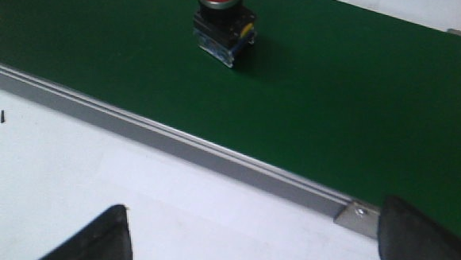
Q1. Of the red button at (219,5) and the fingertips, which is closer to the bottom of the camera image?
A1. The fingertips

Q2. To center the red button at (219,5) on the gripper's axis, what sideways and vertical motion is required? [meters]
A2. Left by 0.023 m, then up by 0.055 m

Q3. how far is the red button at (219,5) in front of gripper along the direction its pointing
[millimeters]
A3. 140 mm

